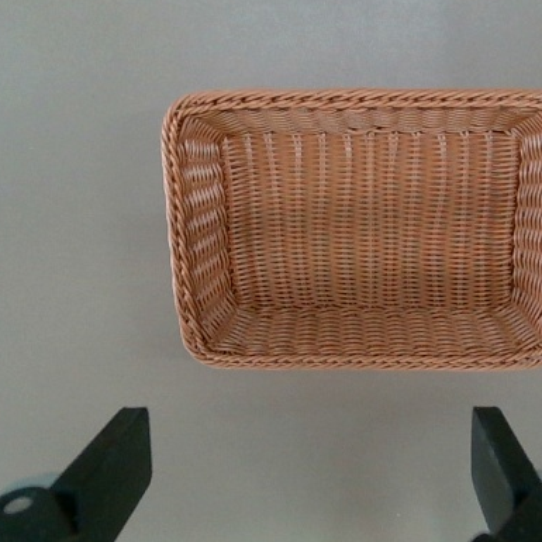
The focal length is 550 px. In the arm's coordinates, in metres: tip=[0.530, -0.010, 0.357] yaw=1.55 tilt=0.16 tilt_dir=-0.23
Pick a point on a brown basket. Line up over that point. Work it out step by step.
Brown basket: at (359, 228)
Going straight down, the gripper lands at: (347, 186)
Error right in the picture: about 0.010 m
Error up in the picture: about -0.041 m
Picture right, in the arm's axes = (cos(yaw), sin(yaw)) = (cos(1.55), sin(1.55)) = (0.021, 1.000)
Picture up, in the arm's axes = (-sin(yaw), cos(yaw)) = (-1.000, 0.021)
Move = error right * picture right + error up * picture up = 0.010 * (0.021, 1.000) + (-0.041) * (-1.000, 0.021) = (0.041, 0.009) m
Target = tip + move = (0.530, -0.010) + (0.041, 0.009) = (0.571, -0.001) m
Distance to move = sqrt(0.041^2 + 0.009^2) = 0.042 m
Lined up already (within 0.02 m)? 0.042 >= 0.02, so no
